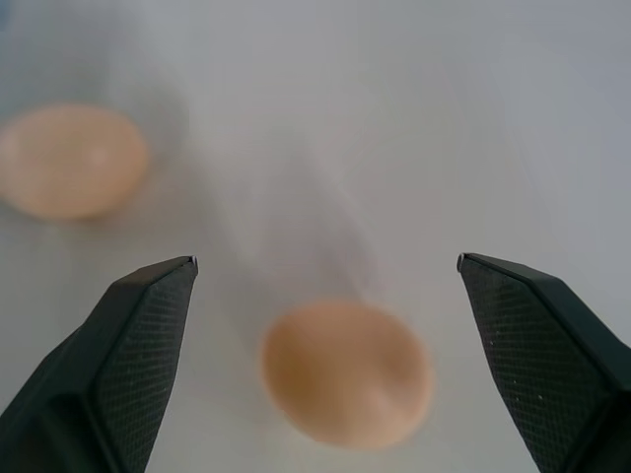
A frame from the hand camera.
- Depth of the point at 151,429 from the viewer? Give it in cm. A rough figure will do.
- It's roughly 7 cm from the lens.
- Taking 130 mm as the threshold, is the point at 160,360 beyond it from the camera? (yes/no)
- No
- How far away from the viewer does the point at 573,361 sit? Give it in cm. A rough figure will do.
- Maybe 6 cm.
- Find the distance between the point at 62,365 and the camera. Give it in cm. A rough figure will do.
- 6 cm, roughly.
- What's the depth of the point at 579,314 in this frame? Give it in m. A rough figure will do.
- It's 0.07 m away.
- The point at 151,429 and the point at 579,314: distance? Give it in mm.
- roughly 80 mm
